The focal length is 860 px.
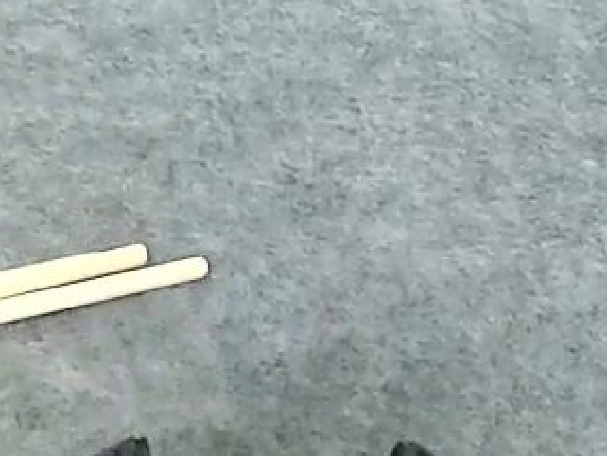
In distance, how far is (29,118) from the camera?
0.708 feet

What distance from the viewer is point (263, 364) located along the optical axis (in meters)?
0.192

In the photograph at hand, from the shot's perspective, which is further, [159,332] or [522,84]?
[522,84]

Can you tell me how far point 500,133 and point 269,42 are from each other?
6.9 centimetres

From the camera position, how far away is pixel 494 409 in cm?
20.1

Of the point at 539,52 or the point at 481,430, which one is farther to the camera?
the point at 539,52

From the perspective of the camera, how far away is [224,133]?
0.749ft

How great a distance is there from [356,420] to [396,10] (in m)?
0.136

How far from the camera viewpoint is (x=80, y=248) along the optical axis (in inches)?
7.79

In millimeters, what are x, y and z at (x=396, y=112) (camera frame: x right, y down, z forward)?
(25, -32, 248)

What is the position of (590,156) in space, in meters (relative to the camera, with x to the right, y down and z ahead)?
(0.079, -0.019, 0.255)

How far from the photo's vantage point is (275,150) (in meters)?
0.229

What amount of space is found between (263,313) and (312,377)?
19 millimetres

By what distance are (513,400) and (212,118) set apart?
0.103 m

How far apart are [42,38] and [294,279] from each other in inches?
3.81

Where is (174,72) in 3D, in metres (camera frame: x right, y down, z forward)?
(-0.035, -0.042, 0.237)

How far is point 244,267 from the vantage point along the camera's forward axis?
0.676 ft

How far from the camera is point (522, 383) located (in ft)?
0.678

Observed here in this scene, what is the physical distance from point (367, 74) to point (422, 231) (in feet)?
0.177

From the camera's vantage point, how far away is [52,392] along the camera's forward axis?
0.176 metres
